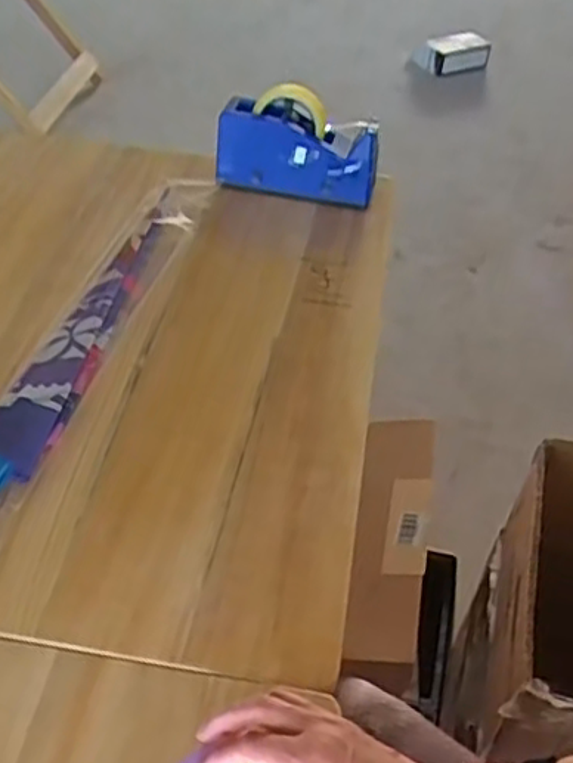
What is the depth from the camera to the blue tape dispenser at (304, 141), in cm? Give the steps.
Opposite edges: (216, 145), (379, 145)
Real span parallel to the image plane ≈ 20.4 cm
Apparent span = 379 - 216 = 163 px
Focal length ≈ 830 px
Depth = focal length * real span / apparent span = 830 * 20.4 / 163 = 103.9 cm
